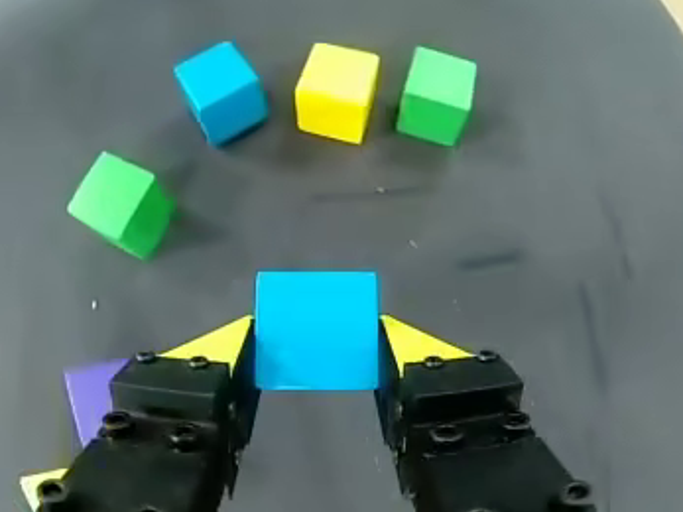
1. What's the range from the camera to the blue cube at <315, 321>?
a: 1.1 cm
b: 10.2 cm
c: 2.3 cm
d: 4.9 cm
b
2. What's the range from the camera to the spot at <514, 400>?
a: 12.6 cm
b: 7.2 cm
b
3. What's the range from the camera to the spot at <626, 430>?
a: 33.7 cm
b: 15.4 cm
b
4. What's the range from the camera to the spot at <473, 304>?
a: 8.3 cm
b: 4.0 cm
c: 17.0 cm
c
5. What's the range from the camera to the spot at <660, 379>?
a: 9.9 cm
b: 16.1 cm
c: 6.1 cm
b
